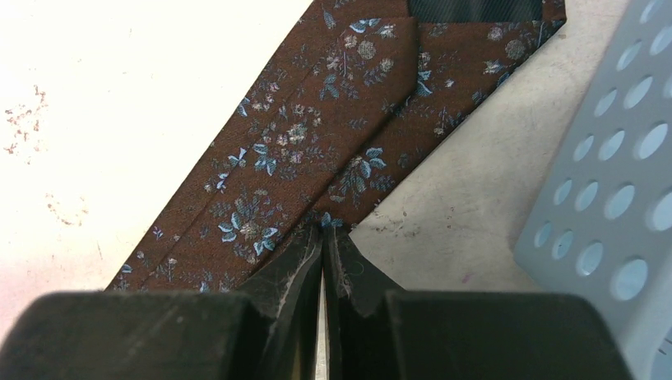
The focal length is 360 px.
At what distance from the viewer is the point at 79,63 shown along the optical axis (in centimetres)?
16.5

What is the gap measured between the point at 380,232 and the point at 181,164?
0.094m

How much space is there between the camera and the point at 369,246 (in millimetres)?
150

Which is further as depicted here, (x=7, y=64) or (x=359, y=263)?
(x=7, y=64)

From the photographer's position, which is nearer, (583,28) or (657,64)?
(657,64)

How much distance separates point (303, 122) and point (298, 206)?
33 mm

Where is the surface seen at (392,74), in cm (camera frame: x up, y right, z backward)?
(4.3, 2.1, -13.4)

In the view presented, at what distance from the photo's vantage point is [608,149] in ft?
0.318

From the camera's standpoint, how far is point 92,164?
0.552 ft

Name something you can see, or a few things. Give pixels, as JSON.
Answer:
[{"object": "tie", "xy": [312, 132]}]

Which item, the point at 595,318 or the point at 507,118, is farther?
the point at 507,118

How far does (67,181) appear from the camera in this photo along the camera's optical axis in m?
0.171

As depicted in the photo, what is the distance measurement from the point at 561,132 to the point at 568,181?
0.031 metres

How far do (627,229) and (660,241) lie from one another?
10mm

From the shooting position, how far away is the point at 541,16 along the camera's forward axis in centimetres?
12.8

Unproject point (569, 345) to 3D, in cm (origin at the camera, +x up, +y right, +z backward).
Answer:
(-1.3, 2.0, -3.1)

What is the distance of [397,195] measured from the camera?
0.147 m

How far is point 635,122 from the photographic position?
0.090 m
